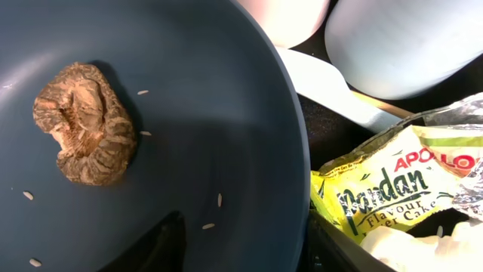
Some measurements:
[request] Distance, please: fingertips to the plate seen at x=204, y=98. Round it. Don't use digits.
[reply] seven centimetres
[request] Distance, please: fingertips to the yellow-green wrapper seen at x=385, y=188. Round it. Don't use digits.
[reply] seven centimetres
